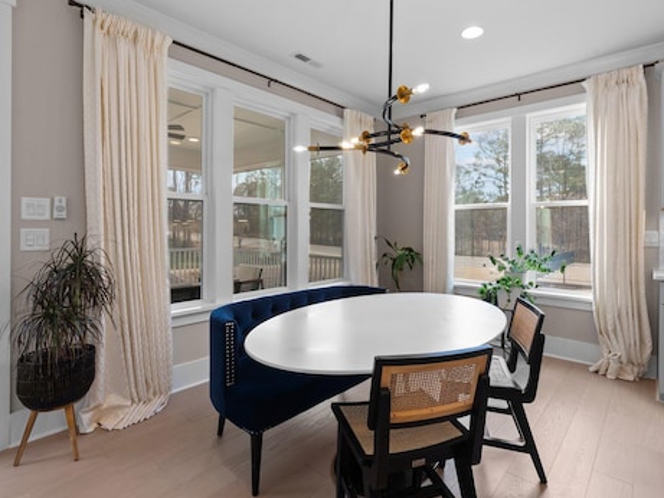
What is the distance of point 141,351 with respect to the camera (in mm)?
2697

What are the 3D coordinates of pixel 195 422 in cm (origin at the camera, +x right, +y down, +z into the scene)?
(-90, 114, 261)

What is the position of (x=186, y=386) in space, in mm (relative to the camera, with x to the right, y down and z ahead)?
(-1150, 1087, 3127)

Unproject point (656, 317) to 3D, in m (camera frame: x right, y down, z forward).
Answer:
(2.76, 0.57, 3.14)

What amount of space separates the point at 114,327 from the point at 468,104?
3.94 m

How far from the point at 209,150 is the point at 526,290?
131 inches

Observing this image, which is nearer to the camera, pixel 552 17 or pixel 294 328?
pixel 294 328

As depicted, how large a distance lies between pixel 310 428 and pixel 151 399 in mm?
1147

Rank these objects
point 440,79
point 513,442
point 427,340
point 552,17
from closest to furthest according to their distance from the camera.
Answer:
point 427,340 → point 513,442 → point 552,17 → point 440,79

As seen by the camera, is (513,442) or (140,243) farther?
(140,243)

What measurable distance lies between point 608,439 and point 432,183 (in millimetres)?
2829

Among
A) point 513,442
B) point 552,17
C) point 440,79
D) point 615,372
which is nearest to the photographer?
point 513,442

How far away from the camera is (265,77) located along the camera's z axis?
346 centimetres

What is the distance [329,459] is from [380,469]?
0.94 m

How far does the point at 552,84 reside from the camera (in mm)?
3506

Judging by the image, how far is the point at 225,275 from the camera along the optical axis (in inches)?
131

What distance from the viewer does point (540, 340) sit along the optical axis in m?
1.83

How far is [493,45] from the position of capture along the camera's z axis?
3038mm

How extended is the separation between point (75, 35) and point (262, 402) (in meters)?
2.56

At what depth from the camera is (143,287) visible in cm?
271

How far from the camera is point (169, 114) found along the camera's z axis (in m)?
3.07

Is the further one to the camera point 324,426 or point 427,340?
point 324,426

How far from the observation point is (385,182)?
4942 mm
